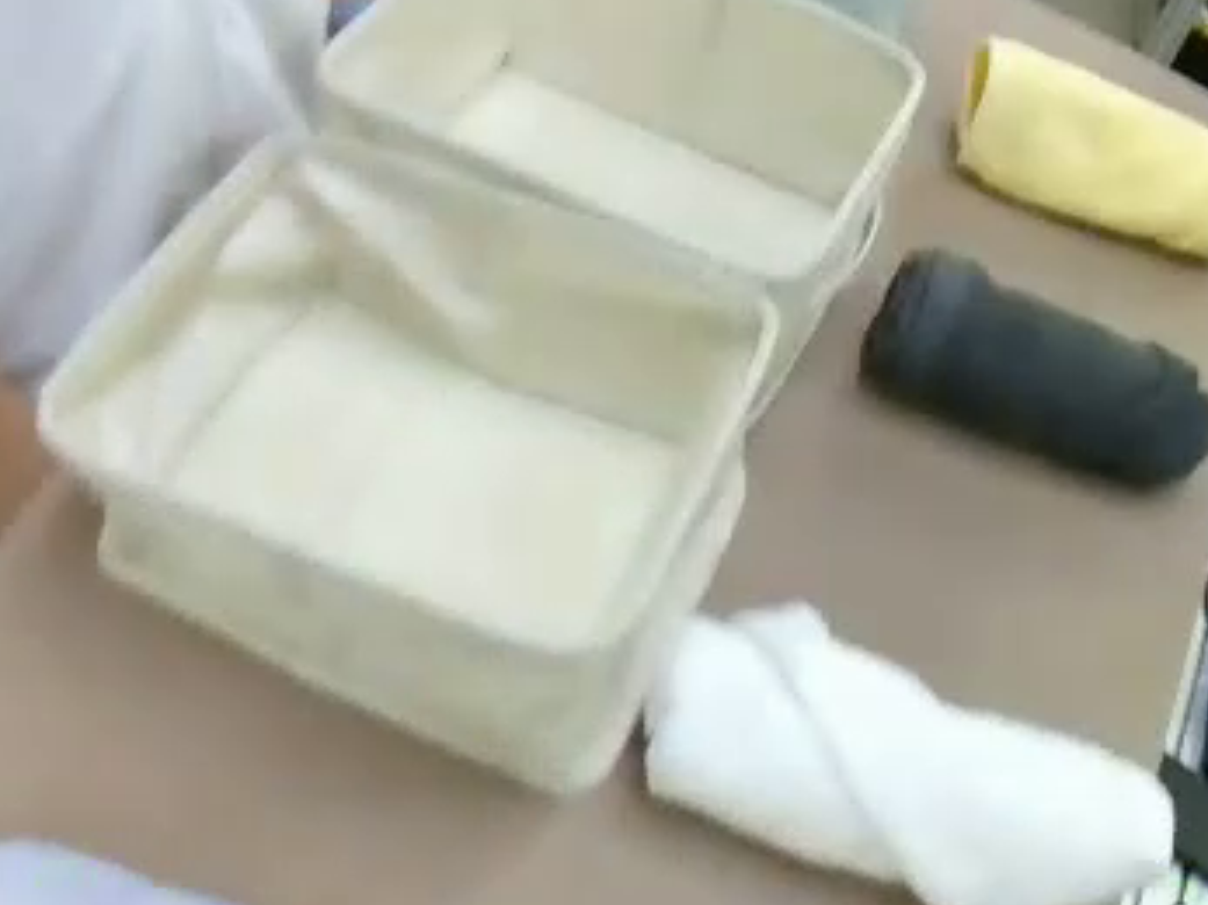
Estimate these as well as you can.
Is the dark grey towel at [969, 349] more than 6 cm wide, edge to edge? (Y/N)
Y

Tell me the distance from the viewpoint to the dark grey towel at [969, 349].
Estimated at 68.3 cm.

